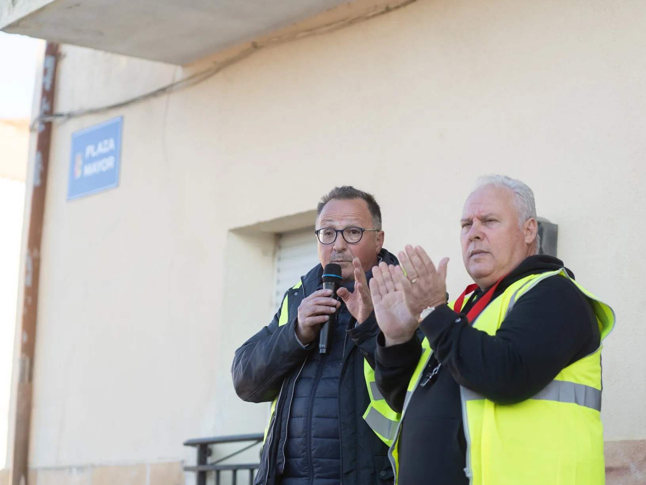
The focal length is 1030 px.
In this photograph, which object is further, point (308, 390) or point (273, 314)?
point (273, 314)

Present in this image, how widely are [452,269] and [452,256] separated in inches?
2.6

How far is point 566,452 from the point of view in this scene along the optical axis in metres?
2.71

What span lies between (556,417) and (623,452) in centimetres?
151

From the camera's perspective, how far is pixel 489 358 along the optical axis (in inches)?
105

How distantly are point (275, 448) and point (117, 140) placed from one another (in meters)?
4.39

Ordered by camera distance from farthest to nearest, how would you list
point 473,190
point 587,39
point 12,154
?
point 12,154, point 587,39, point 473,190

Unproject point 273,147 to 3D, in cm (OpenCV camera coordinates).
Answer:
(-30, -58, 630)

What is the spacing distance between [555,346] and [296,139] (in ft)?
11.9

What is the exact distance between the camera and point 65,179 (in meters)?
7.97

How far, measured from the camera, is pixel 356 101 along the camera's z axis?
581cm

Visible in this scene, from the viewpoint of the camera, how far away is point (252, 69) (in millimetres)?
6569

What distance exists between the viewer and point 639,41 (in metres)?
4.38

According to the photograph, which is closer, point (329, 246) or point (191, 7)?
point (329, 246)

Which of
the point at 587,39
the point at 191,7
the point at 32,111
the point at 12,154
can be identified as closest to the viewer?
the point at 587,39

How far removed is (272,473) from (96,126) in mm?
4806

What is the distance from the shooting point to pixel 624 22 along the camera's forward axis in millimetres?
4457

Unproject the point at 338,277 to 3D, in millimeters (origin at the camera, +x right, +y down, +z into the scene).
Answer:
(55, 120, 3552)

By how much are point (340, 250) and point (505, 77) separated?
1.74 meters

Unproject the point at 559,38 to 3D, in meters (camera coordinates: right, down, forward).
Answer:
(1.09, -0.94, 4.73)

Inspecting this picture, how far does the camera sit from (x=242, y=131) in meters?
6.52

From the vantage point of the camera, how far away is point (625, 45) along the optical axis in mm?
4433
